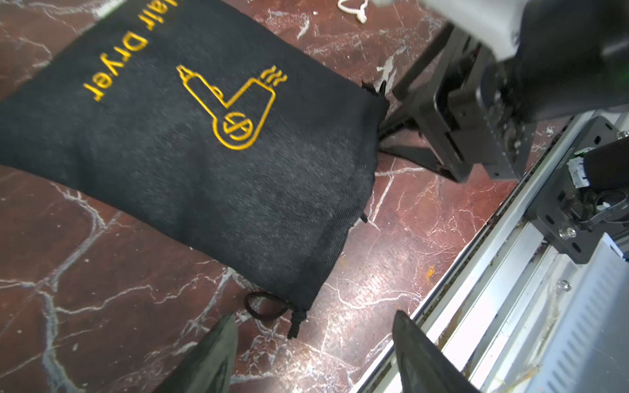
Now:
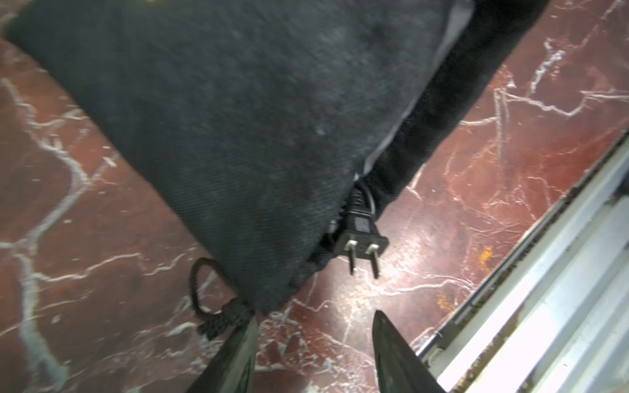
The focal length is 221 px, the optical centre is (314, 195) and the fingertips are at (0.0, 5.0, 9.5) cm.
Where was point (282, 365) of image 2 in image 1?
[272, 373]
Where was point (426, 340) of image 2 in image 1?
[386, 344]
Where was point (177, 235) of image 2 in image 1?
[182, 268]
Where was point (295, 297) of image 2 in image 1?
[283, 315]
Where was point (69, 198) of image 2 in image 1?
[89, 240]
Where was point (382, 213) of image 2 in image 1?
[350, 242]
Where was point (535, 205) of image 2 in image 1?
[465, 231]
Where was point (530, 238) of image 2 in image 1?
[465, 256]
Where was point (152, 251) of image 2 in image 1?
[161, 282]
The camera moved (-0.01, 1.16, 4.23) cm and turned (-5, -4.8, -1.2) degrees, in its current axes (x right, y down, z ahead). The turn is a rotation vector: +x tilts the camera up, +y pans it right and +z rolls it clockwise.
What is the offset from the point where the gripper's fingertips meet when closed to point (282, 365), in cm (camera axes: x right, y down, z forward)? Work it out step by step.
In image 1: (272, 373)
Lens distortion: small, but non-square pixels can throw off triangulation
Estimated depth ≈ 13.6 cm
Right of the camera ≈ -2.0 cm
Down from the camera ≈ 9.8 cm
Offset = (right, down, depth) − fingertips = (-2.0, 9.8, 13.6) − (0.0, 5.0, 9.5) = (-2.0, 4.8, 4.1) cm
Is that point where the fingertips would close? no
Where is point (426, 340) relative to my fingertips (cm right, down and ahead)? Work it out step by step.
In image 1: (386, 344)
Lens distortion: small
Without the rotation = (386, 344) rotated by (5, 4.8, 1.2) degrees = (400, 323)
Shift in x = 400 − 426 = -26 px
Pixels from centre = 400 − 314 = 86 px
Depth = (focal length × move right − pixels from centre × move ahead) / shift = (221 × (-0.01) − 86 × 4.23) / (-26) = (-2.21 − 363.78) / (-26) = -365.99 / (-26) = 14.1 cm
Right of the camera ≈ 7.2 cm
Down from the camera ≈ 8.7 cm
Offset = (right, down, depth) − fingertips = (7.2, 8.7, 14.1) − (0.0, 5.0, 9.5) = (7.2, 3.7, 4.6) cm
Is that point where the fingertips would close? no
